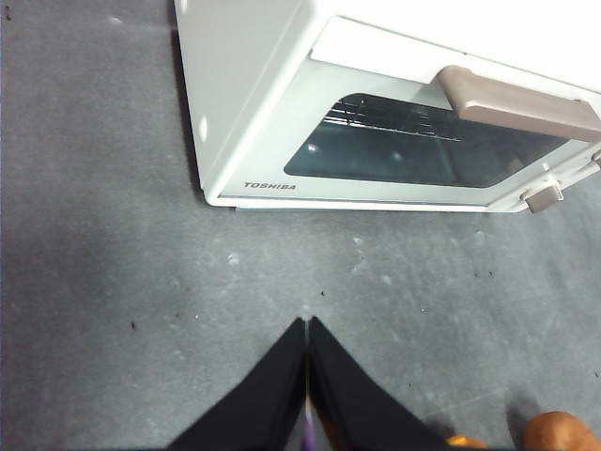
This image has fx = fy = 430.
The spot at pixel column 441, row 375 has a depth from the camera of 0.377 metres.
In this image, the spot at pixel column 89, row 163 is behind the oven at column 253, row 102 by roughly 0.084 metres.
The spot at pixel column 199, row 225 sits 0.333 metres from the camera.
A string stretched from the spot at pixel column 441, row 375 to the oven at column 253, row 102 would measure 0.287 metres.
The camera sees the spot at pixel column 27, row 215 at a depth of 0.279 metres.
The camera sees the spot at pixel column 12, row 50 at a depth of 0.325 metres.
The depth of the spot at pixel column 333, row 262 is 0.377 metres.
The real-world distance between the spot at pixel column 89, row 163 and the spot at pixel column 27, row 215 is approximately 0.057 metres.
